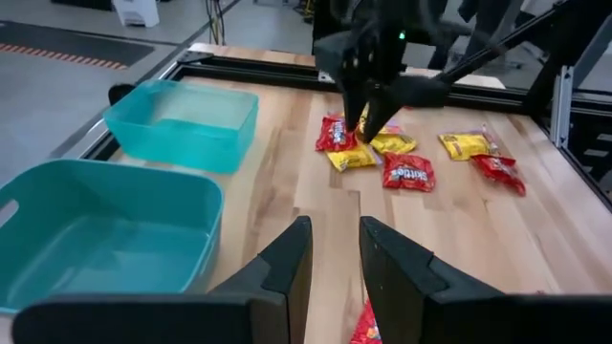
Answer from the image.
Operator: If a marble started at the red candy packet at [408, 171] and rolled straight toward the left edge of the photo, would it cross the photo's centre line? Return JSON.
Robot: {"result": "yes"}
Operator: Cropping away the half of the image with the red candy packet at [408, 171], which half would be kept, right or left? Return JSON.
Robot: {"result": "left"}
